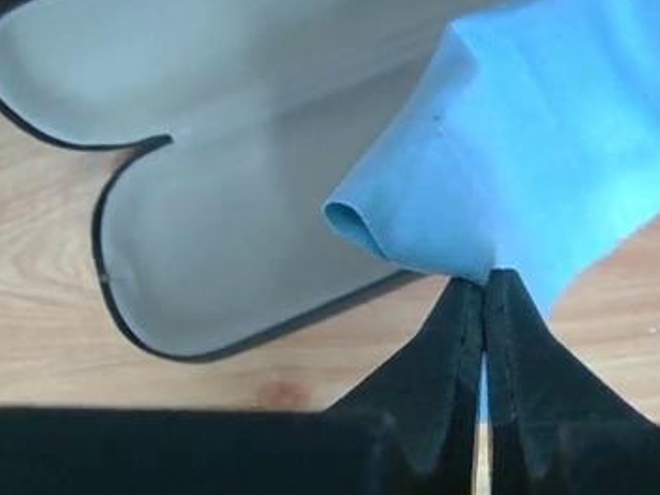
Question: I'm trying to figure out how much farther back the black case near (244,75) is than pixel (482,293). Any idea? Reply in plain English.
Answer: by 0.097 metres

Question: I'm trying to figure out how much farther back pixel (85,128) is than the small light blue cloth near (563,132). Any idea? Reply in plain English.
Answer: by 0.058 metres

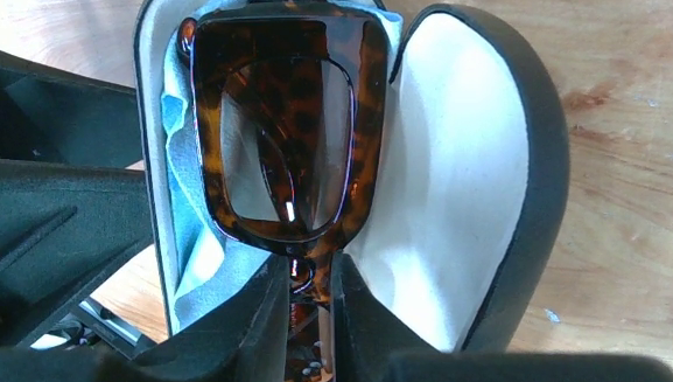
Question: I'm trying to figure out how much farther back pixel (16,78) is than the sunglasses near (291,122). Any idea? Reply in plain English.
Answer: by 0.045 metres

